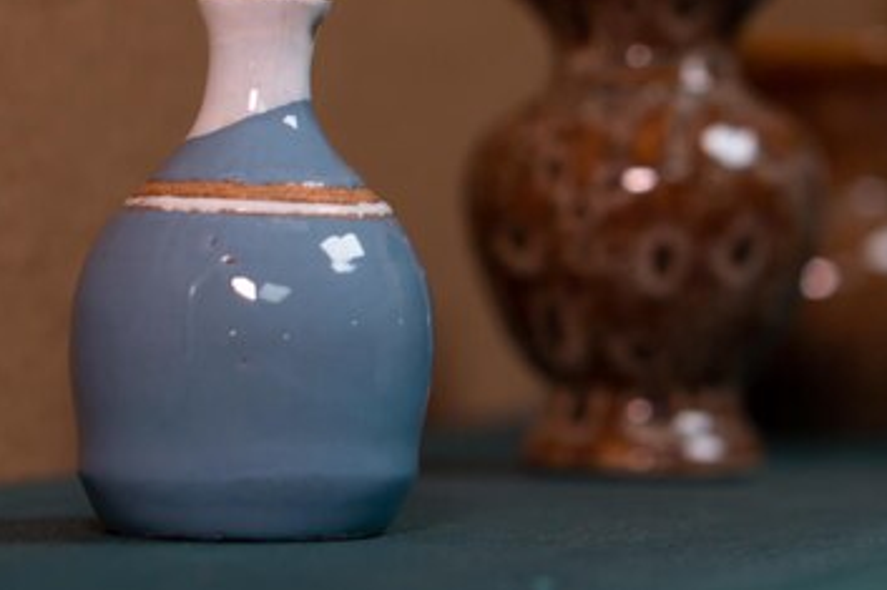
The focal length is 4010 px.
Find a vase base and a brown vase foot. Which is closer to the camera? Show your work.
Vase base: at (247, 508), depth ≈ 74.7 cm
Brown vase foot: at (644, 433), depth ≈ 94.2 cm
Comparison: 74.7 < 94.2
Closer: vase base
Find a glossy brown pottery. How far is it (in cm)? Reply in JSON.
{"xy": [644, 212], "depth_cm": 93.3}
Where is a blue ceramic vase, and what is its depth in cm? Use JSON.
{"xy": [252, 315], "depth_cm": 74.2}
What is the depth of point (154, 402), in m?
0.744
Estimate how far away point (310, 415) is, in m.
0.746
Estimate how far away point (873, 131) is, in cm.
111.1
